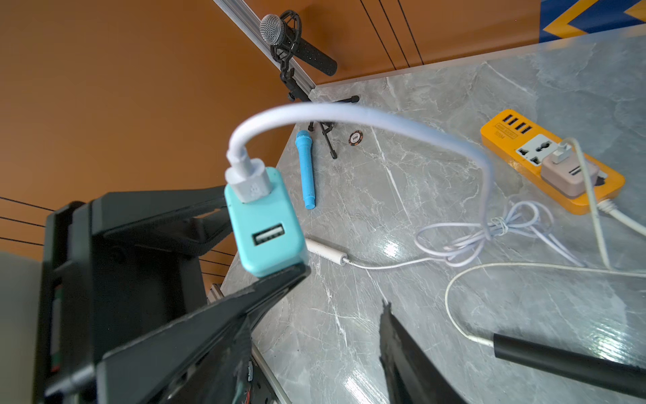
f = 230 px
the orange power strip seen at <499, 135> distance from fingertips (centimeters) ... 39
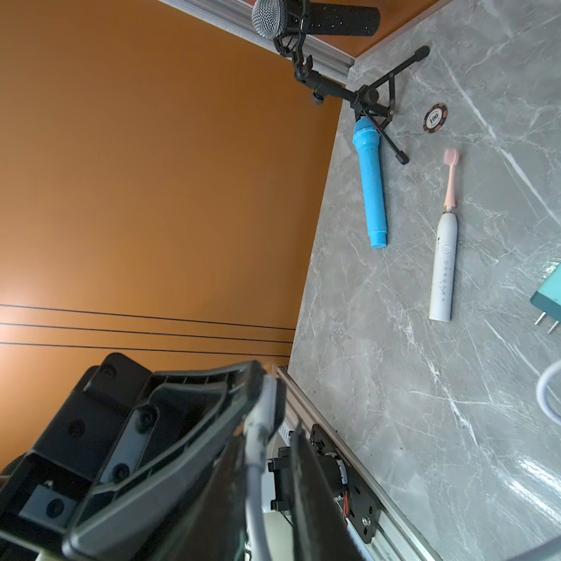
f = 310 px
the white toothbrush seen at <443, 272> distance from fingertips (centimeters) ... 40
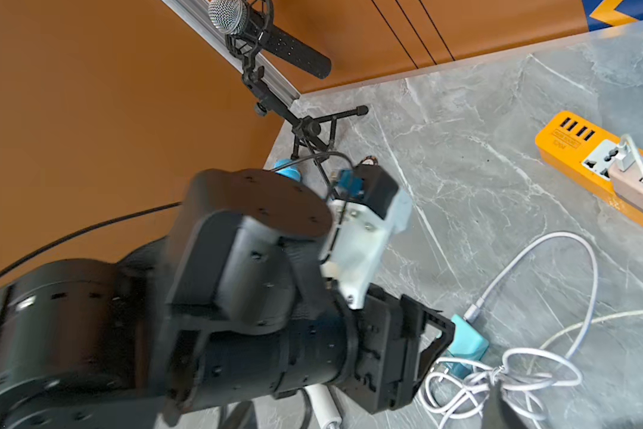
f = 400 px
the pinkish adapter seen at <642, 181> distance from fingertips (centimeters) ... 32
